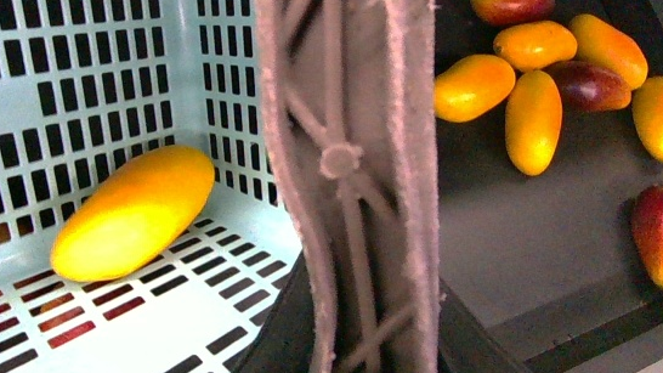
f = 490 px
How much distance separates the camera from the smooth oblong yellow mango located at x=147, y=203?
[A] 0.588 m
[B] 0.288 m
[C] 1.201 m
[B] 0.288 m

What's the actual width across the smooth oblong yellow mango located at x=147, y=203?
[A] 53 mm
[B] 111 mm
[A] 53 mm

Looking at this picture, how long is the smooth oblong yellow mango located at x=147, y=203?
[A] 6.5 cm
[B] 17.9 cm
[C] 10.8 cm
[C] 10.8 cm

